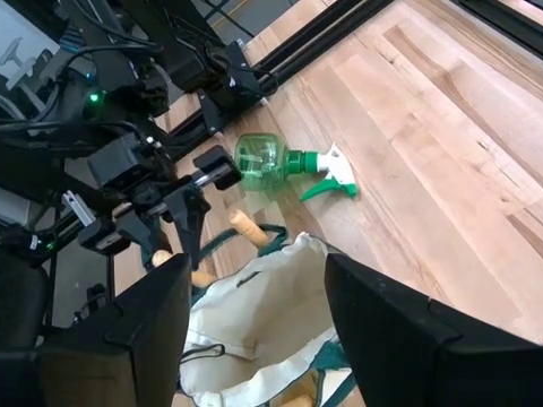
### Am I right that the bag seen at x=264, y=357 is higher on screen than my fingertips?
Nope.

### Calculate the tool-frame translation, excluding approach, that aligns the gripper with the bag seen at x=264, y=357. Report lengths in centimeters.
3.1 centimeters to the right, then 28.6 centimeters down.

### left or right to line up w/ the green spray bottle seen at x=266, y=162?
Right.

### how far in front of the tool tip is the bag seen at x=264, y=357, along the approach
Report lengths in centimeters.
About 26.4 centimeters.

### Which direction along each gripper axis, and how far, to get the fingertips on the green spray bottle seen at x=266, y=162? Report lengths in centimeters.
4.0 centimeters to the right, then 7.3 centimeters down, then 42.0 centimeters forward.

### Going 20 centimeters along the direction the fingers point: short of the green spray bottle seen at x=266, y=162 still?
Yep.

